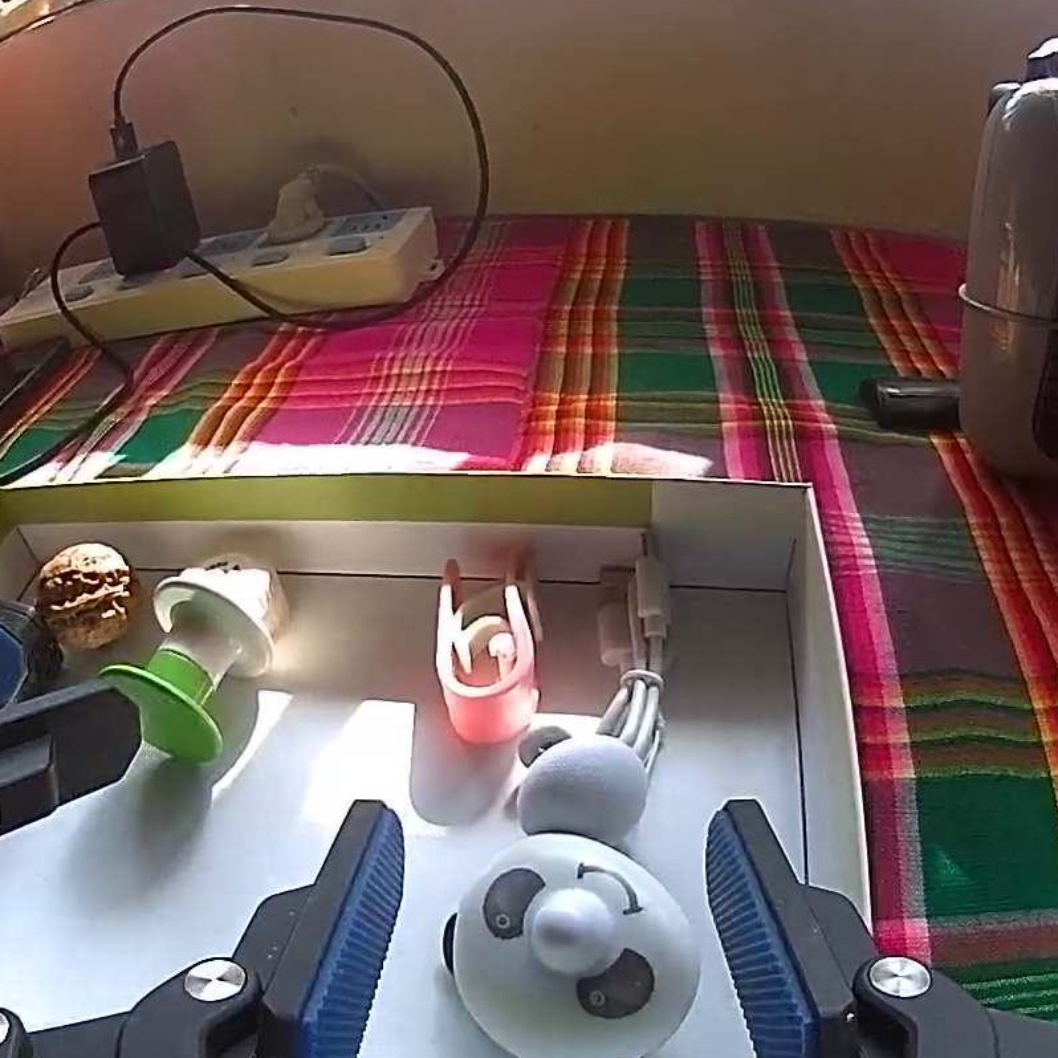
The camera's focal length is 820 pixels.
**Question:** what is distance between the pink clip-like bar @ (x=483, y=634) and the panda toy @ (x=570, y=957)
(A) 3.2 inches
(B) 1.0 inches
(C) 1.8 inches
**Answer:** A

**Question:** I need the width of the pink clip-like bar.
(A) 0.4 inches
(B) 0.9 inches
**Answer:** B

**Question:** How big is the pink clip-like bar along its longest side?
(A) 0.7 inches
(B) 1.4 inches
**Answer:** B

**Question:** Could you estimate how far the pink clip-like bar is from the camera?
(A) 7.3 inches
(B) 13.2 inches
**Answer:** A

